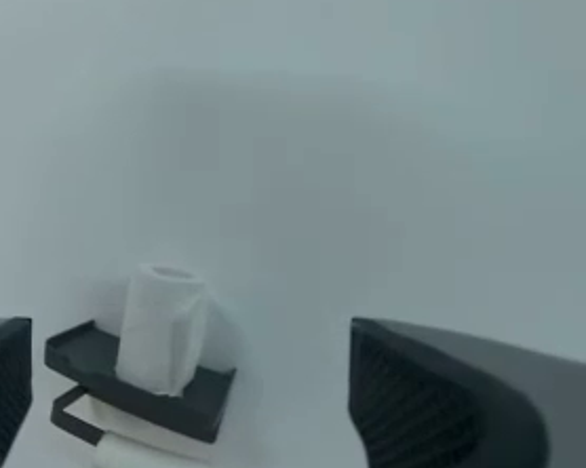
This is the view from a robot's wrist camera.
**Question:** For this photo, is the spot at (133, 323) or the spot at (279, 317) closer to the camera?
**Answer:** the spot at (133, 323)

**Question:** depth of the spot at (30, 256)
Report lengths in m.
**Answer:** 0.311m

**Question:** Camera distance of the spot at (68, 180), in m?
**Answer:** 0.311m

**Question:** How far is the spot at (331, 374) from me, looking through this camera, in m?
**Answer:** 0.319m

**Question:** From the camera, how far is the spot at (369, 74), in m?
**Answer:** 0.322m

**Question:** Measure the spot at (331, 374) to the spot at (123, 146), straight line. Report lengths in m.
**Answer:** 0.327m

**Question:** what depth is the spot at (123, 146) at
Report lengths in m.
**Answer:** 0.314m

